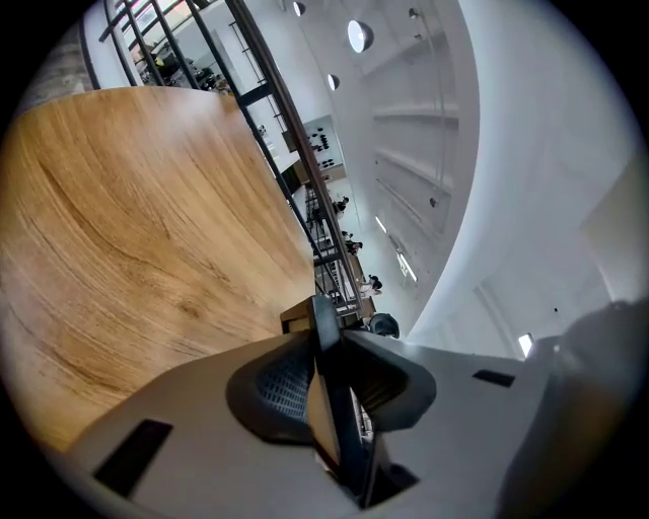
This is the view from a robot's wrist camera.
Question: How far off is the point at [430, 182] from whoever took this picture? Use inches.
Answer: Seen from the camera, the point at [430, 182] lies at a depth of 116.2 in.

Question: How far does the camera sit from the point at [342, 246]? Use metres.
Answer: The point at [342, 246] sits 1.256 m from the camera.

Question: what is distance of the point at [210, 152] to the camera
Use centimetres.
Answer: The point at [210, 152] is at a depth of 28.2 cm.

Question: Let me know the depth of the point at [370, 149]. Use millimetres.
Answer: The distance from the camera to the point at [370, 149] is 4796 mm.

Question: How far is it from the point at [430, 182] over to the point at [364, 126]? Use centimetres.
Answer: Straight-line distance, the point at [430, 182] to the point at [364, 126]: 308.0 cm.

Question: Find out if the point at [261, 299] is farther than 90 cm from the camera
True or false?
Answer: false

